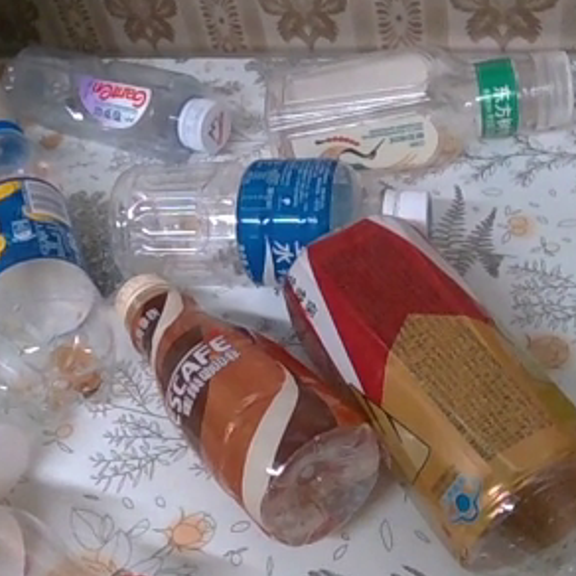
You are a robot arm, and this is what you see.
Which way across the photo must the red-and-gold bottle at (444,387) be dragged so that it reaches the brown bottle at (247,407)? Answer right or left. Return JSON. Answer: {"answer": "left"}
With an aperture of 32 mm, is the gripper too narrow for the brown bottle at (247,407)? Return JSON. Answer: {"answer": true}
